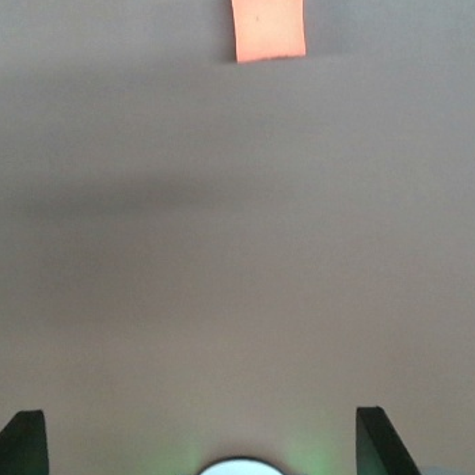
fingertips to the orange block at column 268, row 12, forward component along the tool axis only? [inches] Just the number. 12.8
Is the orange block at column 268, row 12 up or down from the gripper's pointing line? up
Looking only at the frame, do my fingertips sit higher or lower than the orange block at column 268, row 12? lower
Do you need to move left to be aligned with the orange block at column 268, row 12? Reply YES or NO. NO
